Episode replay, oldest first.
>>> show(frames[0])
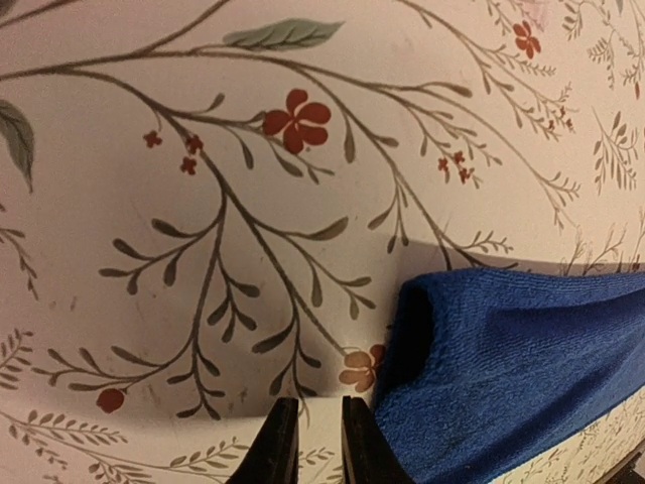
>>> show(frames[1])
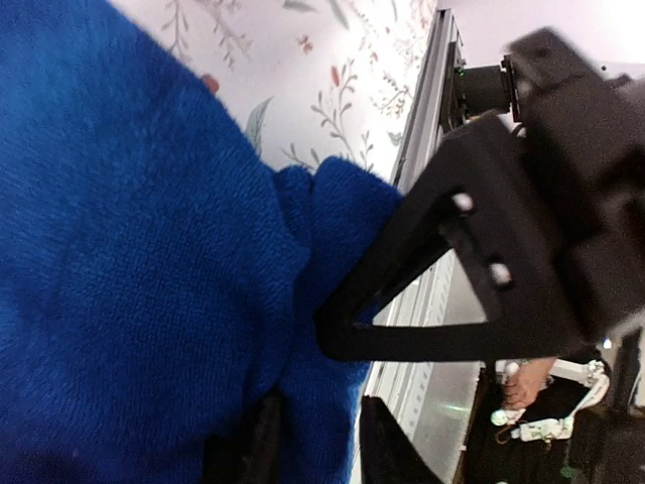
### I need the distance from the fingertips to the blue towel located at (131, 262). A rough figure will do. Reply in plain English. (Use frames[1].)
Roughly 68 mm.

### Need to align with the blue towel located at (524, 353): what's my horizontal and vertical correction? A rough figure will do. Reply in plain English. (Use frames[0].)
Shift it 76 mm to the right and 1 mm up.

